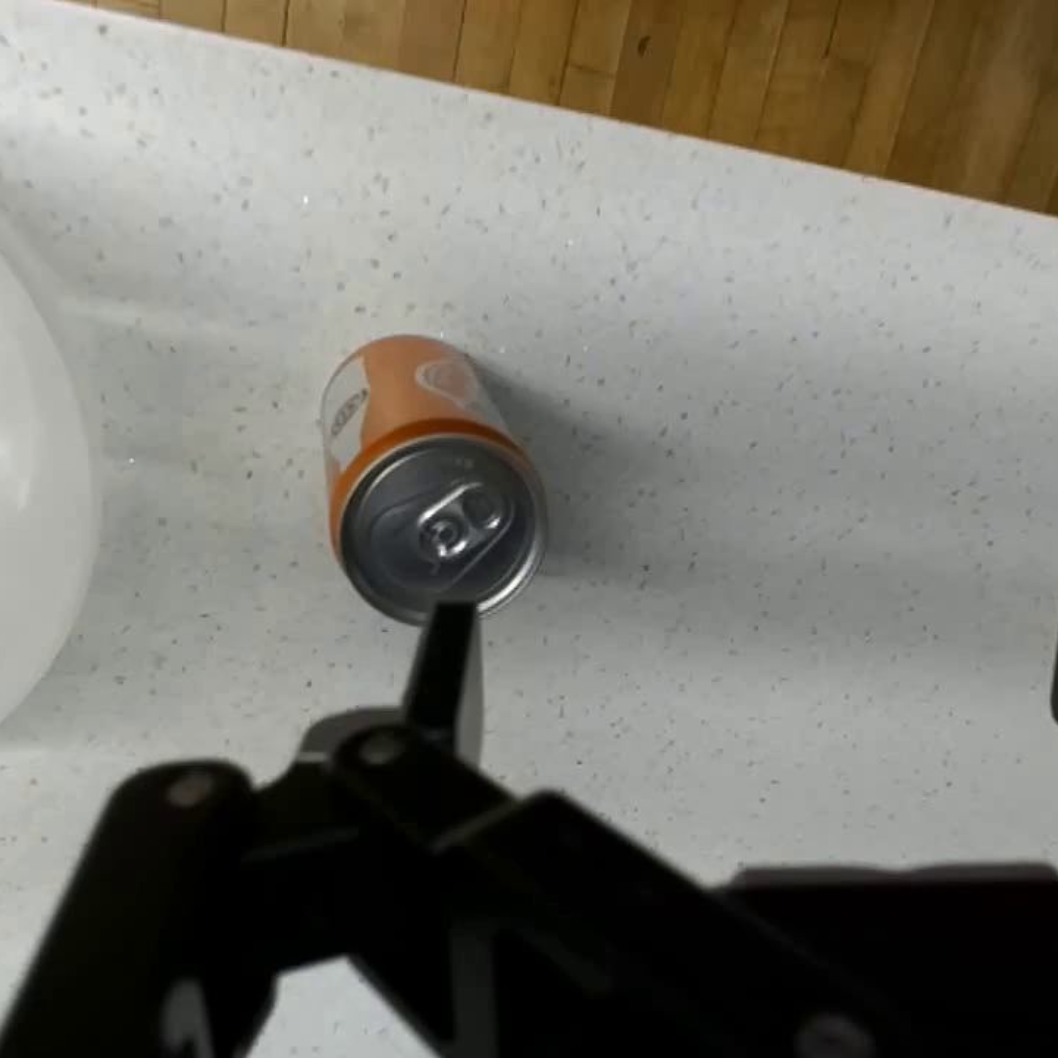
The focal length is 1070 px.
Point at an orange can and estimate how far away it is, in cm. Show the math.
Pixel: (431, 475)
Edges: (329, 496), (527, 456)
Size in pixels = √((527 - 329)² + (496 - 456)²) = 202 px
Actual size ≈ 5.1 cm
Depth = focal length · actual size / size in pixels = 1070 · 5.1 / 202 = 27.0 cm
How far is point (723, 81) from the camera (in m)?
1.18
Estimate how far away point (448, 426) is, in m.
0.27
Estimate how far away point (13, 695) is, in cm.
28.0
